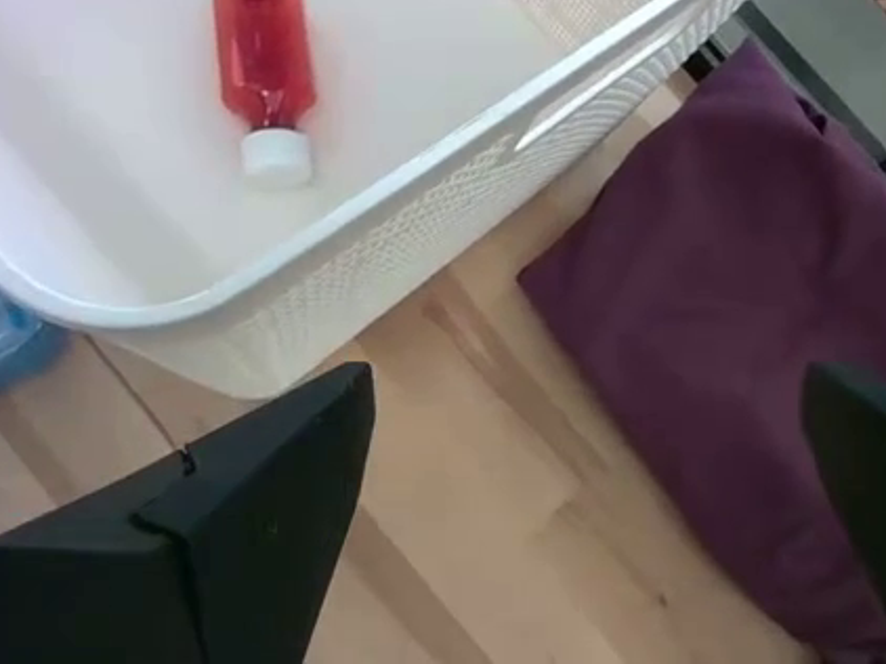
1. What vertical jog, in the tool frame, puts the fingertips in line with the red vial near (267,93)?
29 mm up
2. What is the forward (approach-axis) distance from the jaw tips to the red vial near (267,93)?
233 mm
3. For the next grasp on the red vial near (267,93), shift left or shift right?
Left
